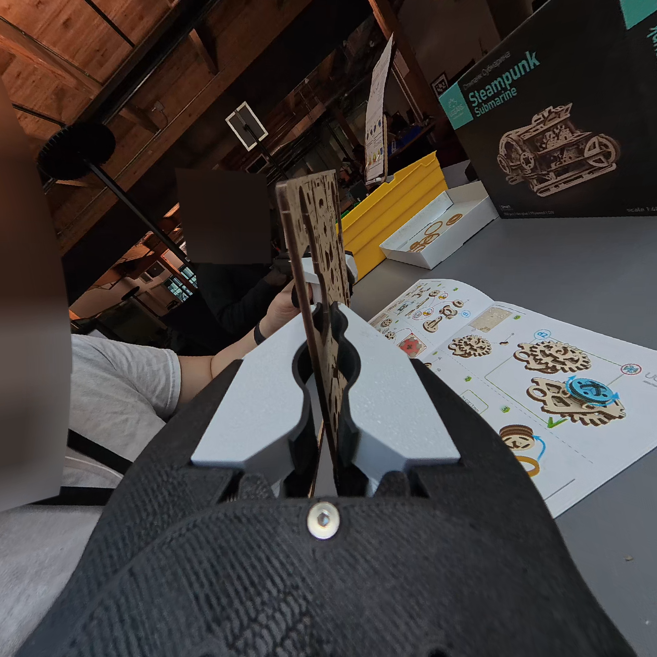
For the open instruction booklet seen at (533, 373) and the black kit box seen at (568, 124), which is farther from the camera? The black kit box is further.
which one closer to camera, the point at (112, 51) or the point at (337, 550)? The point at (337, 550), it seems.
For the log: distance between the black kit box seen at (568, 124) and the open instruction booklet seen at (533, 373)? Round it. Straight line: 21cm.
